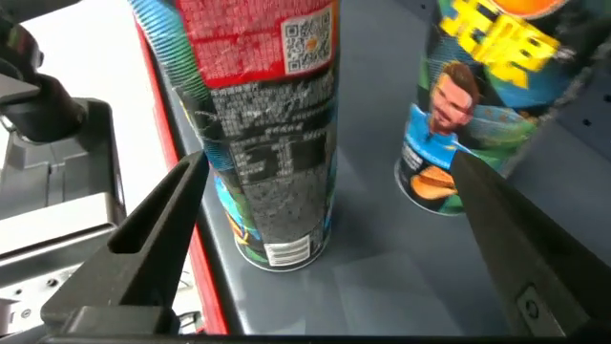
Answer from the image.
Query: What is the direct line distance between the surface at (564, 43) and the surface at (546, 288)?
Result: 8.3cm
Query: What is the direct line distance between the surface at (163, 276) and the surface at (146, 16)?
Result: 7.0cm
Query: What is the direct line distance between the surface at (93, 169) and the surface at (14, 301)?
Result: 17.9cm
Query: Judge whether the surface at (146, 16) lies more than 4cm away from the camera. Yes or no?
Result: yes
